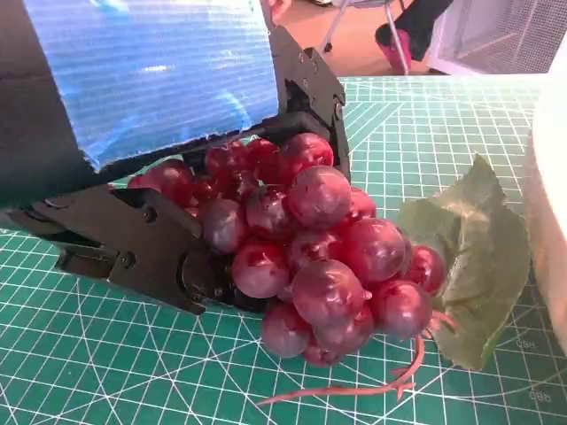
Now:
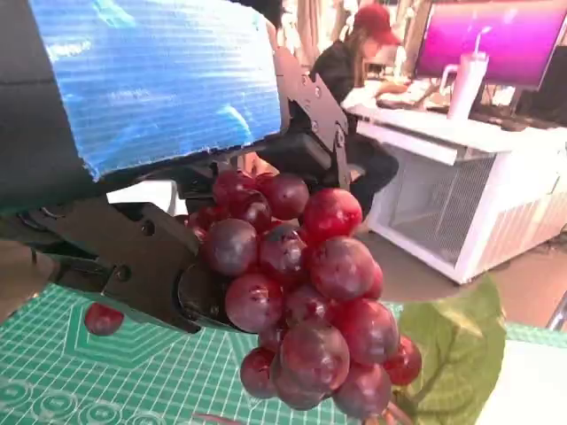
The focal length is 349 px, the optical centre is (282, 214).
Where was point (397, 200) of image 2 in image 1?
[464, 24]
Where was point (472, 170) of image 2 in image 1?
out of view
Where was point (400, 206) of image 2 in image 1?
[469, 32]
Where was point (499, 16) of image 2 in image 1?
out of view
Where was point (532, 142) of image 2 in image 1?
out of view
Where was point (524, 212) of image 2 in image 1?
out of view
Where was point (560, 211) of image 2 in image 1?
out of view
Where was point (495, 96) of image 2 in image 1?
out of view
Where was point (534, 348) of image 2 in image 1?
out of view
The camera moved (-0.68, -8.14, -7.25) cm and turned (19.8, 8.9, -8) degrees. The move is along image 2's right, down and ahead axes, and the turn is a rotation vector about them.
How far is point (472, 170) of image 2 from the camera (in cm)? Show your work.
In image 1: out of view, so can't triangulate
Depth by eye ~ 152.7 cm
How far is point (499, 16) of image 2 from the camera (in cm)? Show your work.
In image 1: out of view, so can't triangulate
Depth by eye ~ 149.8 cm
